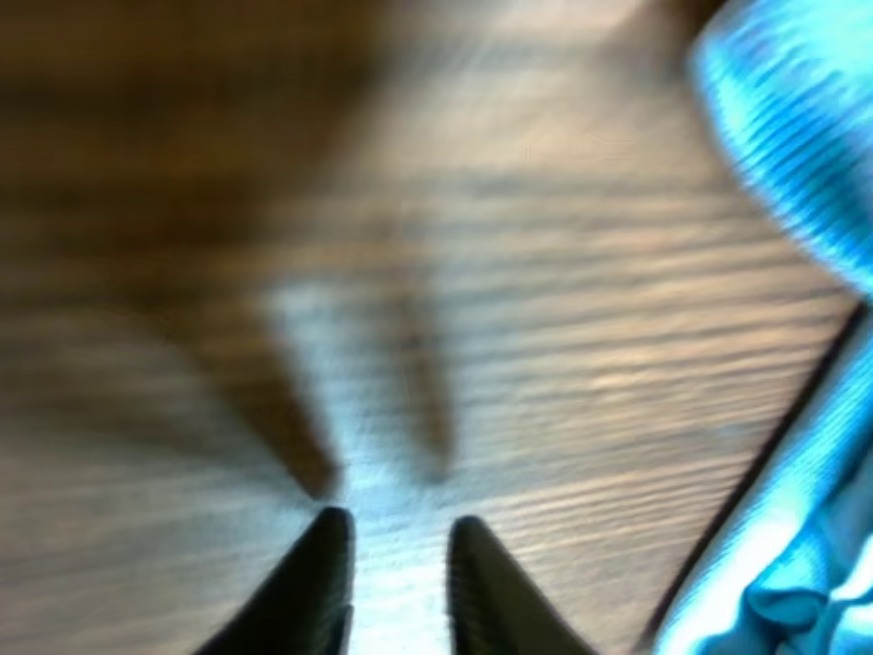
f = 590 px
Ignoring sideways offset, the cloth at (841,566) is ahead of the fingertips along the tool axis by 0.02 meters.
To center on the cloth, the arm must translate right.
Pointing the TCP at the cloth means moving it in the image down.
